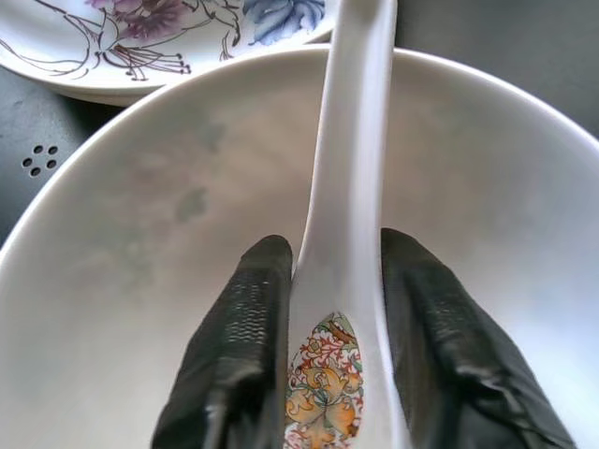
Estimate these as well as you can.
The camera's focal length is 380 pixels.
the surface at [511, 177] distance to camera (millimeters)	102
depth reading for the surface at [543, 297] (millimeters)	103
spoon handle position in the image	[346, 187]
